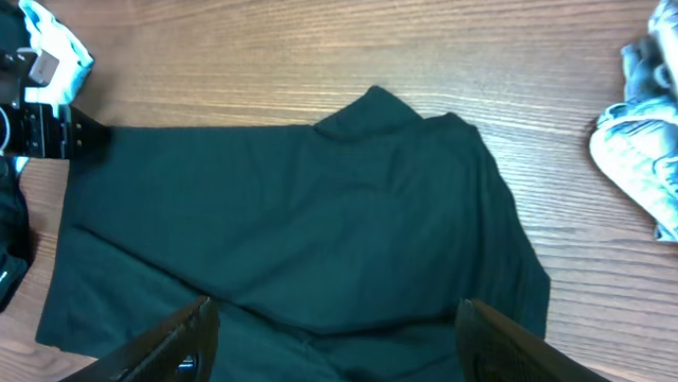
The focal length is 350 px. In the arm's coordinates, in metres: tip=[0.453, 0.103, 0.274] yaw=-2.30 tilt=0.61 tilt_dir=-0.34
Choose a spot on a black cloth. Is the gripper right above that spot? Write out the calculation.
Black cloth: at (337, 223)
Spot straight below the gripper: (403, 257)
Offset right in the image ≈ -0.072 m
Offset up in the image ≈ 0.035 m
Image right, in the arm's axes = (cos(yaw), sin(yaw)) = (cos(-2.30), sin(-2.30)) = (-0.666, -0.746)
Image up, in the arm's axes = (-sin(yaw), cos(yaw)) = (0.746, -0.666)
Move = offset right × image right + offset up × image up = -0.072 × (-0.666, -0.746) + 0.035 × (0.746, -0.666) = (0.074, 0.030) m
Goal = tip + move = (0.453, 0.103) + (0.074, 0.030) = (0.527, 0.133) m
Length of the move = √(0.074² + 0.030²) = 0.080 m
Lined up (within 0.02 m)? 0.080 ≥ 0.02, so no
